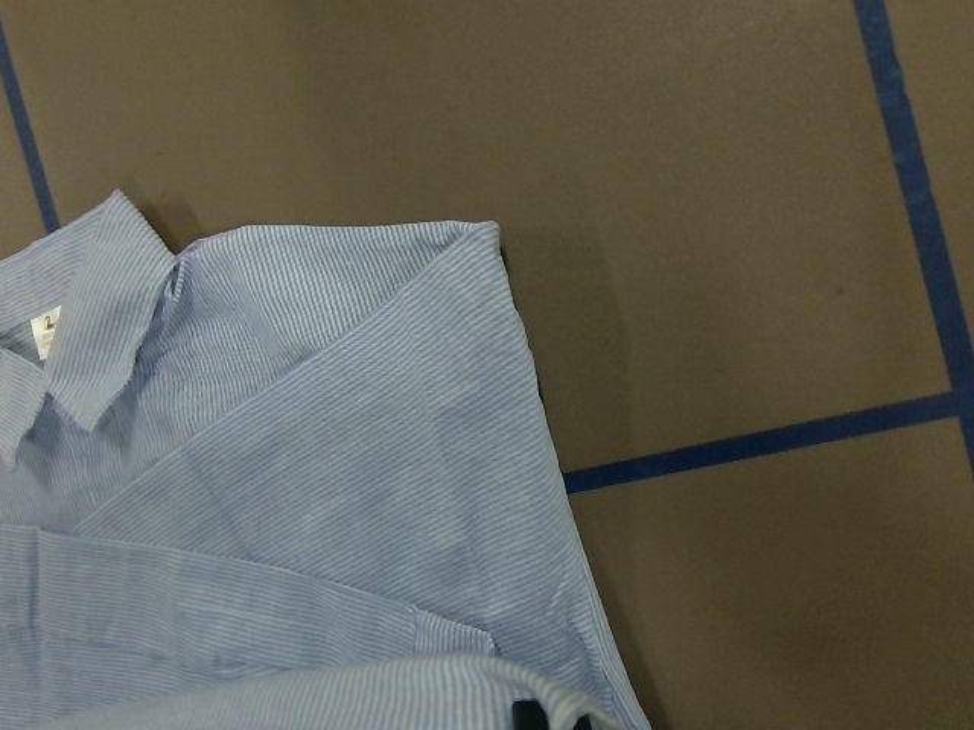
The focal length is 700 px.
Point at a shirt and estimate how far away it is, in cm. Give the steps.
Location: (306, 402)
Edges: (298, 574), (413, 223)
Size in the image = √((413 - 298)² + (574 - 223)²) = 369 px
True size ≈ 17.7 cm
Depth = focal length · true size / size in the image = 700 · 17.7 / 369 = 33.6 cm
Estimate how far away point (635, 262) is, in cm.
29.3
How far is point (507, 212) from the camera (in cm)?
30.5
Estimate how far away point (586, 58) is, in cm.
29.0
